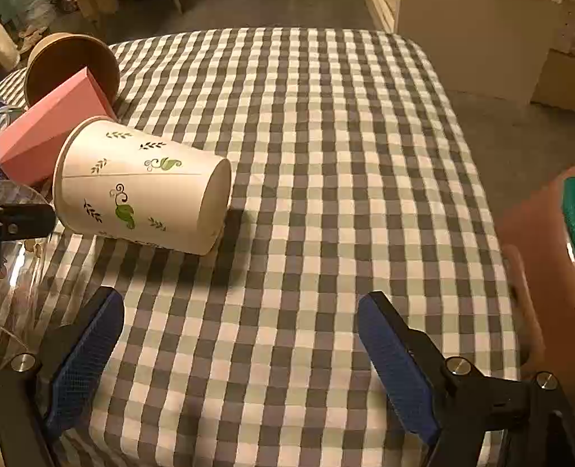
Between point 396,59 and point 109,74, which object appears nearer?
point 109,74

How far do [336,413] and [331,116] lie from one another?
198 millimetres

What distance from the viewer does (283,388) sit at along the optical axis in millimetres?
150

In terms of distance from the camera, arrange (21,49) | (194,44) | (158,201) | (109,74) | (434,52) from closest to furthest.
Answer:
(158,201)
(109,74)
(194,44)
(434,52)
(21,49)

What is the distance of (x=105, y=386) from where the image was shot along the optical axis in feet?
0.48

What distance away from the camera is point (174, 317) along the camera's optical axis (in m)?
0.17

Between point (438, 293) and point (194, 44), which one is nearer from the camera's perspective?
point (438, 293)

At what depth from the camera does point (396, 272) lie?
0.18 meters

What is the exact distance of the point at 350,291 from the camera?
0.17 meters

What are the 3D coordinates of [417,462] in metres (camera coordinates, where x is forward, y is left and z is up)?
(0.126, -0.063, -0.105)

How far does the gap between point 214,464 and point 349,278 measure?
11.4cm

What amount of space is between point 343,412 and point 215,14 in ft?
6.19

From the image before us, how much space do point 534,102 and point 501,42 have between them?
0.34 meters

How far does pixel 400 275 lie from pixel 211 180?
10.8 cm

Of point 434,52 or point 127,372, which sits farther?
point 434,52

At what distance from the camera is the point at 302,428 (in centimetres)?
13.9

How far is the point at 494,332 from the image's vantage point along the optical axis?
0.514 ft

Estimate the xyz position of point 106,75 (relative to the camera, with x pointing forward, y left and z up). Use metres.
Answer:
(0.251, 0.156, 0.137)

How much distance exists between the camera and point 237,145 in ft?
0.77

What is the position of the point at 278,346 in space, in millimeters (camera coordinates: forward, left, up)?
(161, 3, -54)

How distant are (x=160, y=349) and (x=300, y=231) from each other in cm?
9.8

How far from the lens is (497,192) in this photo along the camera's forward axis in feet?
2.79

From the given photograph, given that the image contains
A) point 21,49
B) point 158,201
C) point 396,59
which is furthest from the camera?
point 21,49
